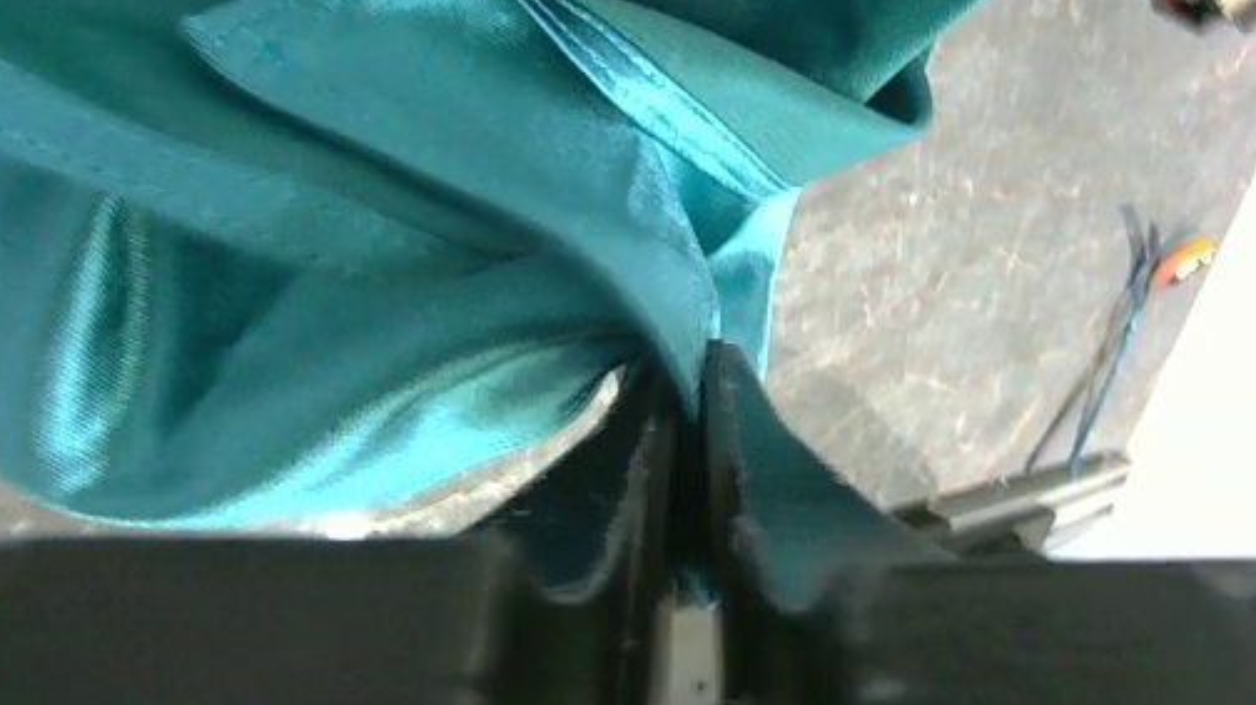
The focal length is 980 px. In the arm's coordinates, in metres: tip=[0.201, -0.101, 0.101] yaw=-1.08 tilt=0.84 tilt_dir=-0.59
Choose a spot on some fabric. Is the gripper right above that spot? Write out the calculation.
Fabric: pixel (397, 13)
Spot straight below the gripper: (378, 164)
Error right in the image ≈ -0.014 m
Error up in the image ≈ 0.046 m
Image right, in the arm's axes = (cos(yaw), sin(yaw)) = (cos(-1.08), sin(-1.08)) = (0.471, -0.882)
Image up, in the arm's axes = (-sin(yaw), cos(yaw)) = (0.882, 0.471)
Move = error right · image right + error up · image up = -0.014 · (0.471, -0.882) + 0.046 · (0.882, 0.471) = (0.034, 0.034) m
Target = tip + move = (0.201, -0.101) + (0.034, 0.034) = (0.235, -0.067) m
Length of the move = √(0.034² + 0.034²) = 0.048 m
Lined up (within 0.02 m)? 0.048 ≥ 0.02, so no
